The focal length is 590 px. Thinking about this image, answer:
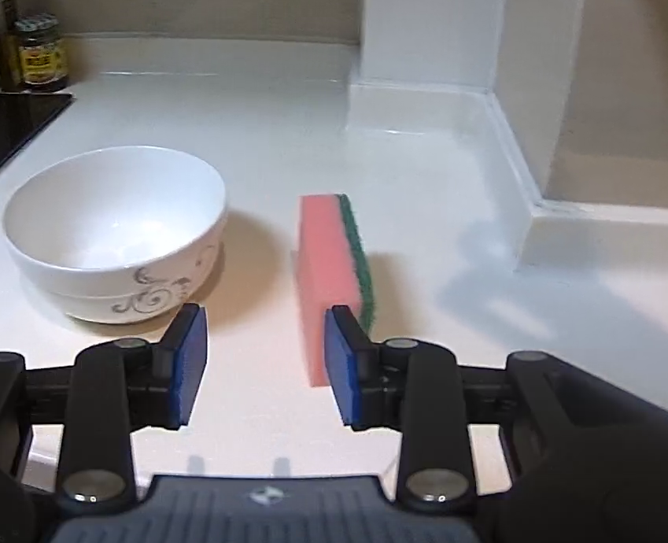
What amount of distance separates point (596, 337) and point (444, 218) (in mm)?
175

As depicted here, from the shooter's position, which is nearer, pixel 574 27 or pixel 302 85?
pixel 574 27

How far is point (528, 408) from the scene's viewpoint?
0.080 m

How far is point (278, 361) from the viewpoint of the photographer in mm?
371

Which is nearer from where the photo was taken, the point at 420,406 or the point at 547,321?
the point at 420,406

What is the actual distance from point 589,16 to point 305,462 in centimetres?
32.5

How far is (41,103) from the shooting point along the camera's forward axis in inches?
25.97

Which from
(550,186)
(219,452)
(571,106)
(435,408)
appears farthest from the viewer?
(550,186)

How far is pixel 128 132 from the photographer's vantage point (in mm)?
609

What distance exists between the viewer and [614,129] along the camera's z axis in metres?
0.383

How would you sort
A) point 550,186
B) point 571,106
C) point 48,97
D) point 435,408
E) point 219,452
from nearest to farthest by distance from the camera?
point 435,408, point 219,452, point 571,106, point 550,186, point 48,97

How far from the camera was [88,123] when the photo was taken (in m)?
0.630

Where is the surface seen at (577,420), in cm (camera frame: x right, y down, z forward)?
(3.6, 2.3, 8.0)

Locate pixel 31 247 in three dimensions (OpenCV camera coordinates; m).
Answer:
(-0.212, -0.012, 0.377)

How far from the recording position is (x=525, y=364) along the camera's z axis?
0.304ft

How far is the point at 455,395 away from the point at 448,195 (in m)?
0.471

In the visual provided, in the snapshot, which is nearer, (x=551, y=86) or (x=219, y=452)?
(x=219, y=452)

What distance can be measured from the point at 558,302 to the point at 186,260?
0.889ft

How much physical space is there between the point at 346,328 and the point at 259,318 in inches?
11.32

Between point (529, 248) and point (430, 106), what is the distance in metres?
0.246

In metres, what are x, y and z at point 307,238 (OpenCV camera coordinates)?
(-0.016, -0.020, 0.358)

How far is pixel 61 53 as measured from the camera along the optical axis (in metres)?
0.686

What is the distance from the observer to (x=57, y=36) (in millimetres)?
668
